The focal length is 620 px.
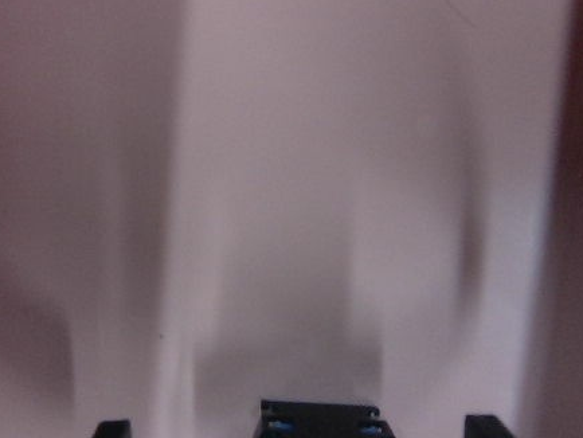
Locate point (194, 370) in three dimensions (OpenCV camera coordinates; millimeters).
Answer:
(-27, 42, 171)

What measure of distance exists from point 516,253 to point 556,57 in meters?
0.053

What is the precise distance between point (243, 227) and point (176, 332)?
0.113 feet

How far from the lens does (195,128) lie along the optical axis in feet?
0.531

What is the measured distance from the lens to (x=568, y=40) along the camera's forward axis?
166mm

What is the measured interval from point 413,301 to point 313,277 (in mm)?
28

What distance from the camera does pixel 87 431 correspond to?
171 mm

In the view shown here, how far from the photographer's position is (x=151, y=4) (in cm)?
15.6

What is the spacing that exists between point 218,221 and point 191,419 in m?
0.057

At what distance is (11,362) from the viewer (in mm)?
166

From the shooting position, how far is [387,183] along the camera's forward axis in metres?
0.168

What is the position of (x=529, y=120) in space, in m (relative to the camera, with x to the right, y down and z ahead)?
(0.063, -0.026, 0.168)

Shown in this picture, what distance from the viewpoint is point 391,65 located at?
163 mm

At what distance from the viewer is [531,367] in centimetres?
17.9

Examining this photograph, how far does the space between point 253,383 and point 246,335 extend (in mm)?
14

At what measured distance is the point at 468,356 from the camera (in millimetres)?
177

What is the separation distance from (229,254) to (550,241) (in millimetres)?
88

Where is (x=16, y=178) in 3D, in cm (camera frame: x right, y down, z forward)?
(-7.2, -1.1, 15.9)
